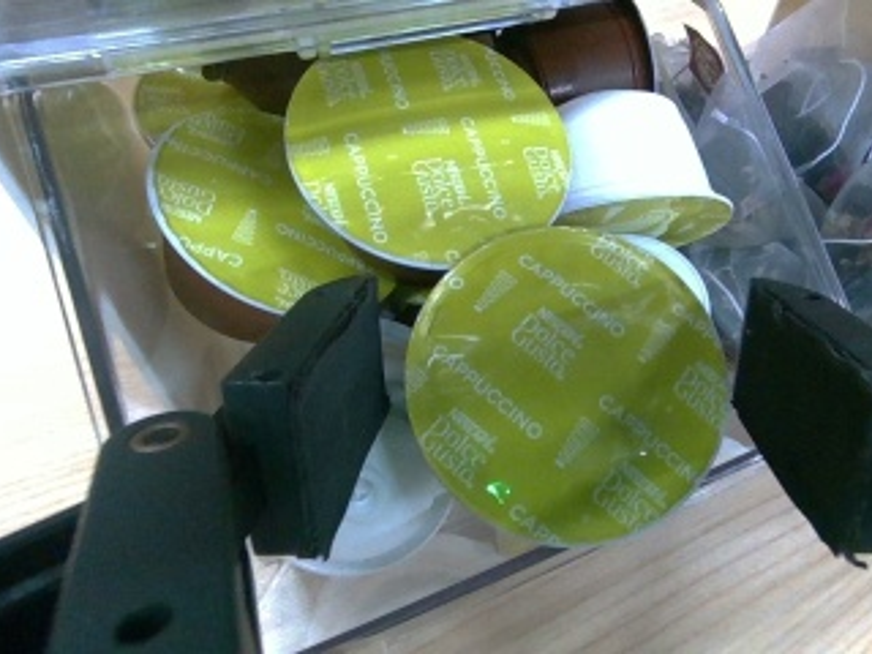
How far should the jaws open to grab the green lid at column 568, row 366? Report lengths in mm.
Approximately 52 mm

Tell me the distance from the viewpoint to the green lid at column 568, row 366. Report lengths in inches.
Approximately 3.8 in

